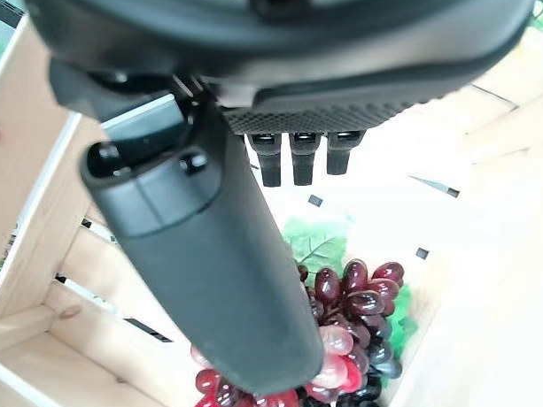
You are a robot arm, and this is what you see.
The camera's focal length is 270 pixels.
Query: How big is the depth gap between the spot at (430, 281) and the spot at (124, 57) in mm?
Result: 189
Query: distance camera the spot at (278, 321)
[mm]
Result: 67
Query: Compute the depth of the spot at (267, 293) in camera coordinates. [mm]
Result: 62
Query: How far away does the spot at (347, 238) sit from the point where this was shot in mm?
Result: 243
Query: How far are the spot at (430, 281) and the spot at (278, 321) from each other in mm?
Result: 220
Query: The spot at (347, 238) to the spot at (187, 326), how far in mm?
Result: 204
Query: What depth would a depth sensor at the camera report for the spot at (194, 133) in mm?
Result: 50
